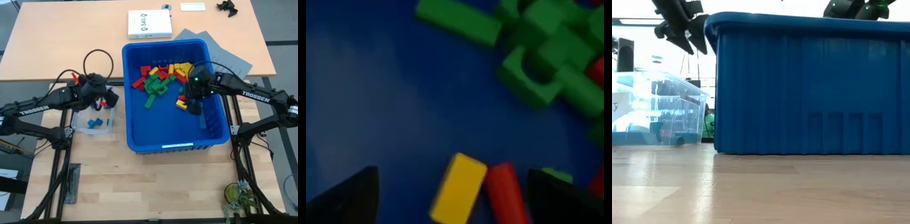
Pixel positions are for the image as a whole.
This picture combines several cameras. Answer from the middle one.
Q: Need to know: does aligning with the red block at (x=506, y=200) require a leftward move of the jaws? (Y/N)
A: N
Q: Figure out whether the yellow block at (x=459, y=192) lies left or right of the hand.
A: right
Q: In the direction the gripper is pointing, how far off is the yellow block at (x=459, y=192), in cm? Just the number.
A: 10.3
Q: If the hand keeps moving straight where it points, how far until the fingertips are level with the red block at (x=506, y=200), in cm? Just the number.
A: 10.2
